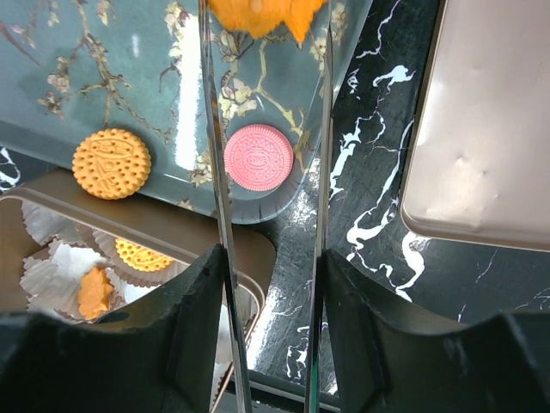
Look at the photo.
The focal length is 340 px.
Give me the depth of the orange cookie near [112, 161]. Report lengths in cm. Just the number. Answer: 21.8
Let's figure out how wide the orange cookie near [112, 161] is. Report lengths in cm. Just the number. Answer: 4.9
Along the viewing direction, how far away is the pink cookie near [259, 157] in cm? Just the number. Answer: 21.9
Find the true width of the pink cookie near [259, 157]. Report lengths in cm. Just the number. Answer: 4.3
